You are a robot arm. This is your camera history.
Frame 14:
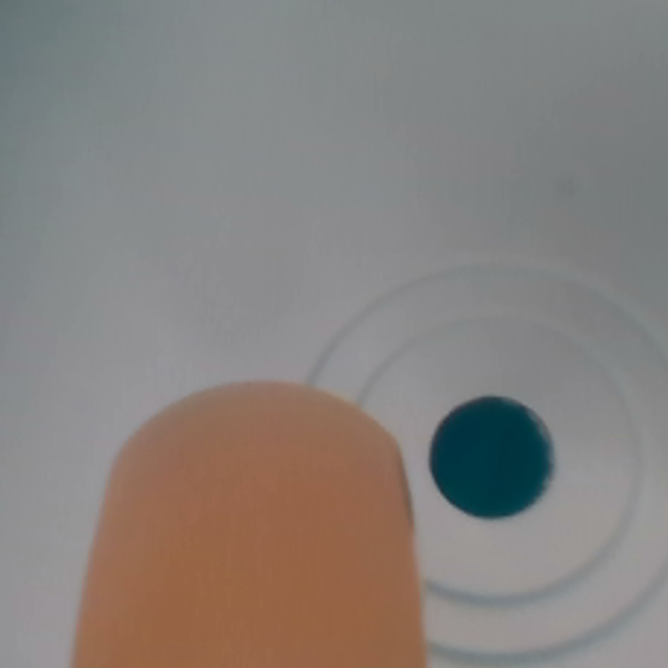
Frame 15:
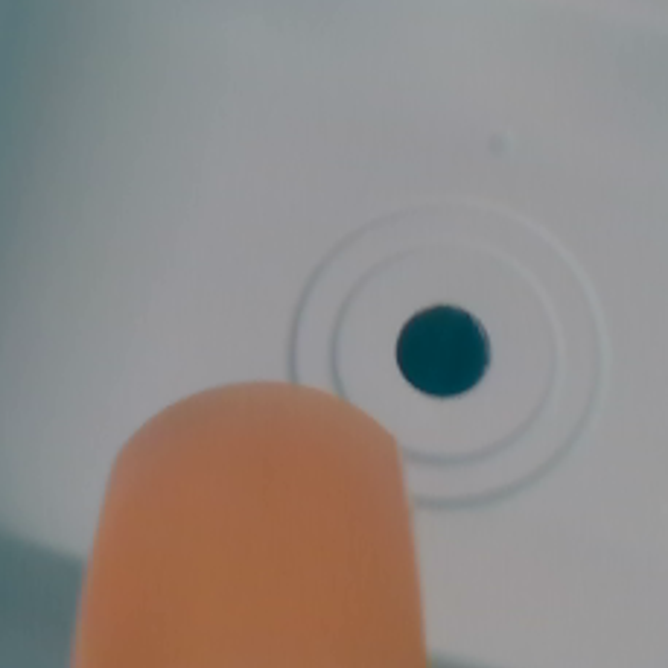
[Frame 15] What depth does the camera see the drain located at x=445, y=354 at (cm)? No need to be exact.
34cm
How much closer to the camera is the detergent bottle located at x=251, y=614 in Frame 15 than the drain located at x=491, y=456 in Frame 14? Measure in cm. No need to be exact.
12cm
